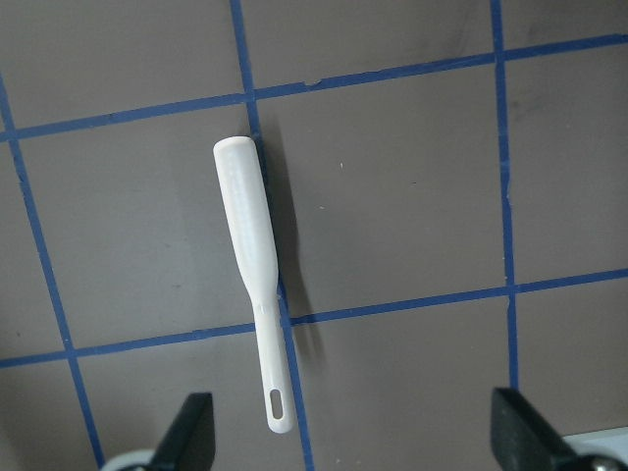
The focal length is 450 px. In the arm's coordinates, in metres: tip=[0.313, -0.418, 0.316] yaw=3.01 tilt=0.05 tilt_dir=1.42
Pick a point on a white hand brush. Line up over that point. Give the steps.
White hand brush: at (234, 152)
Spot straight below the gripper: (328, 246)
Gap right in the picture ≈ -0.083 m
Gap up in the picture ≈ 0.096 m
Picture right, in the arm's axes = (cos(yaw), sin(yaw)) = (cos(3.01), sin(3.01)) = (-0.991, 0.131)
Picture up, in the arm's axes = (-sin(yaw), cos(yaw)) = (-0.131, -0.991)
Move = gap right * picture right + gap up * picture up = -0.083 * (-0.991, 0.131) + 0.096 * (-0.131, -0.991) = (0.070, -0.106) m
New position = tip + move = (0.313, -0.418) + (0.070, -0.106) = (0.383, -0.524) m
Distance to move = sqrt(0.070^2 + (-0.106)^2) = 0.127 m
Already lined up (within 0.02 m)? 0.127 >= 0.02, so no
